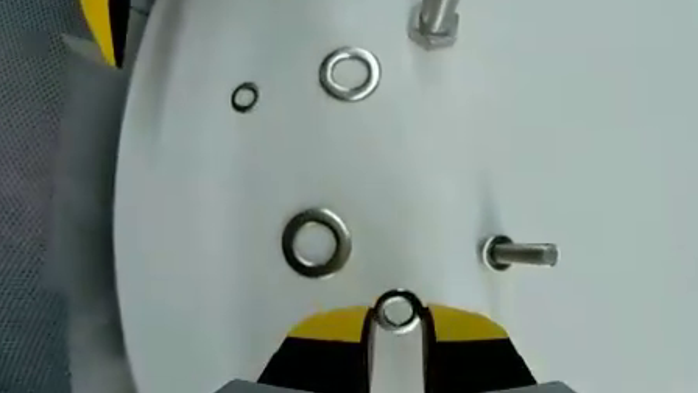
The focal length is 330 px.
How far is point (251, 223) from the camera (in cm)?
16.5
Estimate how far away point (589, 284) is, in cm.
16.5
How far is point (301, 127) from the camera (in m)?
0.178
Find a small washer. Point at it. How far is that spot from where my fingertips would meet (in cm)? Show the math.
Where the fingertips would meet: at (393, 315), depth: about 12.5 cm
Small washer: at (349, 53), depth: about 18.8 cm
Forward = object depth - fingertip depth = 18.8 - 12.5 = 6.3 cm
Right of the fingertips: about -2.4 cm
Down from the fingertips: about -12.7 cm
Distance = sqrt(forward^2 + right^2 + down^2) = sqrt(6.3^2 + (-2.4)^2 + (-12.7)^2) = 14.4 cm
